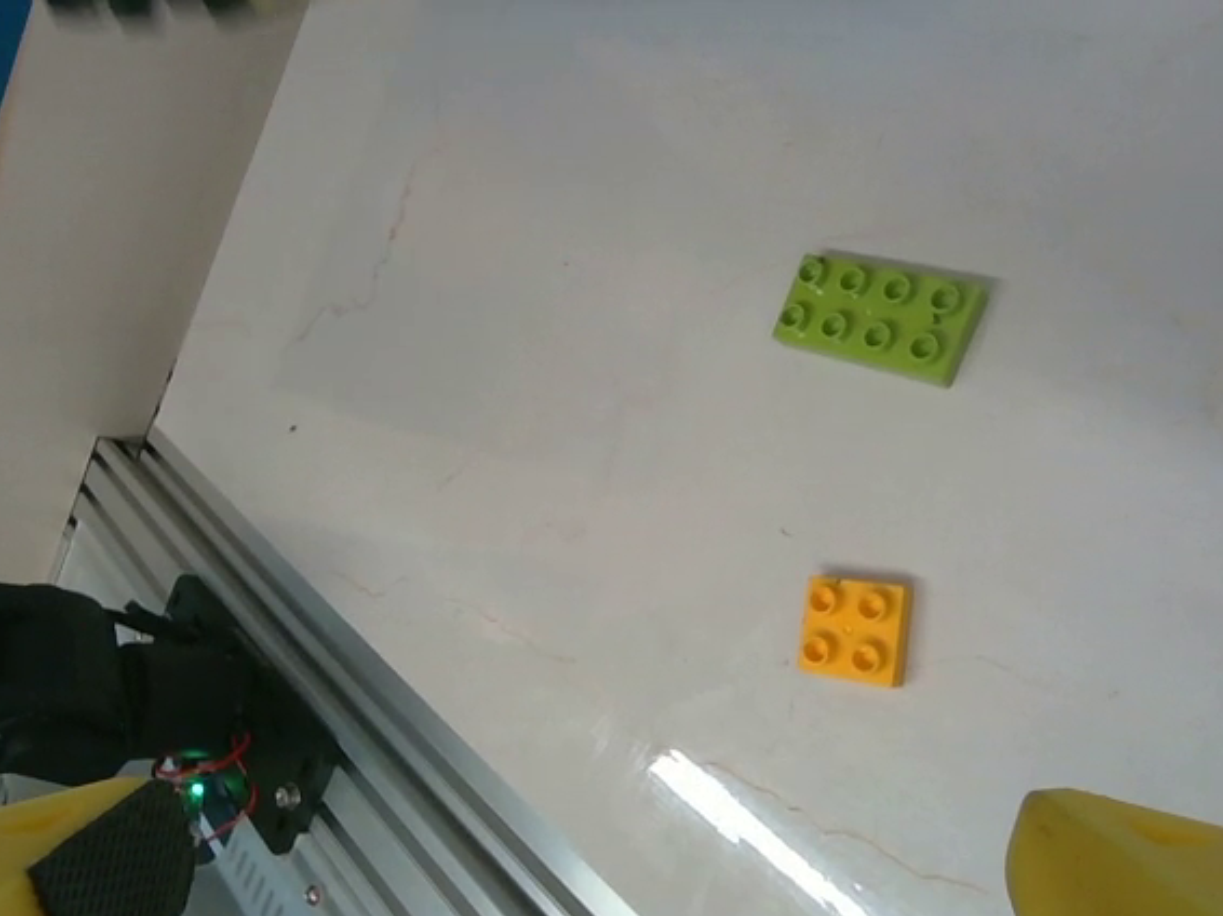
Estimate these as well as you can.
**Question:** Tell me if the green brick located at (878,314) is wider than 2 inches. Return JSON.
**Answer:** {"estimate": false}

